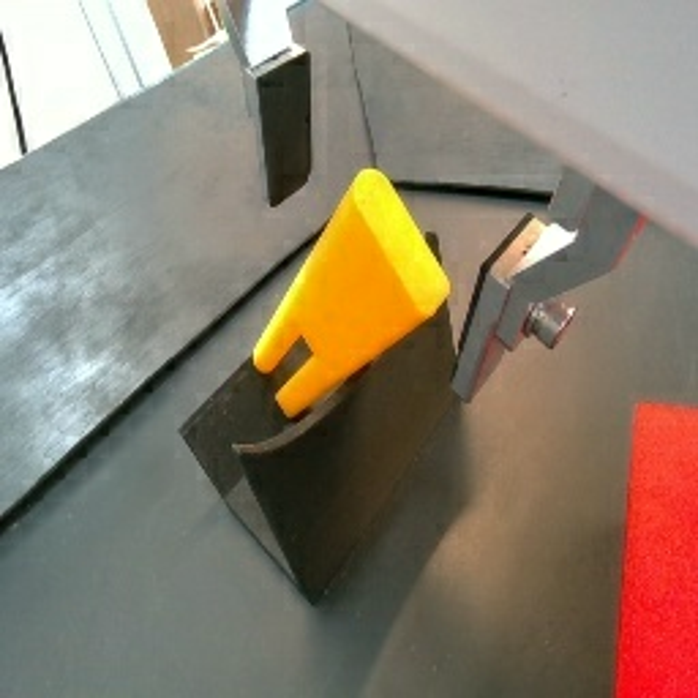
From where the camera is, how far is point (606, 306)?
24.7cm

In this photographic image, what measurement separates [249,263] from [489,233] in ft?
0.704

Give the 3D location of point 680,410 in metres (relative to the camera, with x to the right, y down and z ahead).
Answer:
(0.108, 0.014, 0.135)

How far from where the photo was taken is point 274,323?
0.218 meters

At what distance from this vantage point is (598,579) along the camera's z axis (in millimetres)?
159

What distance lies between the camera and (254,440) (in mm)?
253

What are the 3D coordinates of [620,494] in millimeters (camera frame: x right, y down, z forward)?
(117, 45, 176)

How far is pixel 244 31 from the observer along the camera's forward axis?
13.5 cm

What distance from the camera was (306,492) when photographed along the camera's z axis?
0.173 metres

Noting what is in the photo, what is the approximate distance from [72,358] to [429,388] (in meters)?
0.284

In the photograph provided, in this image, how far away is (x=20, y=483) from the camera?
0.303m

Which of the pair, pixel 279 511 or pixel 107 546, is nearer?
pixel 279 511

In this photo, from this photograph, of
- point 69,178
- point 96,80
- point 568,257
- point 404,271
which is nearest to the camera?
point 568,257

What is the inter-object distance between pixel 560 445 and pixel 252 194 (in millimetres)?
333

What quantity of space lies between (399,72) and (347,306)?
376 millimetres

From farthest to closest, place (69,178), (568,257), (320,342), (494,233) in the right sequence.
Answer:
(69,178), (494,233), (320,342), (568,257)

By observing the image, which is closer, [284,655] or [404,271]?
[404,271]

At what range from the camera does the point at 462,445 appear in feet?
0.719

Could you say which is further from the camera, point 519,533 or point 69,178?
point 69,178

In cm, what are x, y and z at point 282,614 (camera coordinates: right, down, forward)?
(-2.7, 8.9, 19.2)

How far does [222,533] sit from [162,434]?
4.18 inches

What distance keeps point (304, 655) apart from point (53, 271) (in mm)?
319

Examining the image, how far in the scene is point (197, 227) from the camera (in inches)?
15.71
